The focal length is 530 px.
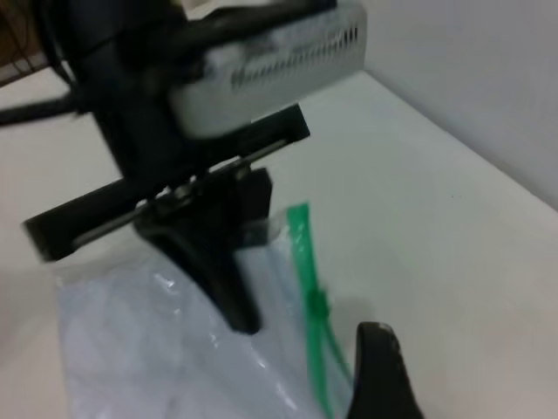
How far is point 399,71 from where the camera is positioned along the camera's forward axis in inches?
22.32

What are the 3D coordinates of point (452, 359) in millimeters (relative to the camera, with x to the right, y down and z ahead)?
(129, 105, 387)

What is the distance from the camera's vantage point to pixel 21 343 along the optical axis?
1.454 ft

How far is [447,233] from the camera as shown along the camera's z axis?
45.2cm

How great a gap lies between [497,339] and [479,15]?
0.26 m

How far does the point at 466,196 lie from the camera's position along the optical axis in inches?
18.64

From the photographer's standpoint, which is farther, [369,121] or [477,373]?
[369,121]

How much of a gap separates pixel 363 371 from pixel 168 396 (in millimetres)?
326

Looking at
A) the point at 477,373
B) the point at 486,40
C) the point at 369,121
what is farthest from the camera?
the point at 369,121

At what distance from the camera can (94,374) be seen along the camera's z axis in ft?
1.36

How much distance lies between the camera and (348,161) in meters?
0.52

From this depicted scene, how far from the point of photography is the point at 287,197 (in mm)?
499

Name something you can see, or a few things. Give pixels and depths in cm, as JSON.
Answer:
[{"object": "pale wall", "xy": [488, 78], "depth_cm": 46.1}]

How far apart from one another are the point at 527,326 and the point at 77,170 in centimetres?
44.5

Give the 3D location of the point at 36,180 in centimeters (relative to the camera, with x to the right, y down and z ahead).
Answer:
(-24.9, -3.5, 55.9)

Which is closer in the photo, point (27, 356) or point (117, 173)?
point (27, 356)

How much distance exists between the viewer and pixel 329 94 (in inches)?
22.80

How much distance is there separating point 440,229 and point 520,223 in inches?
2.57
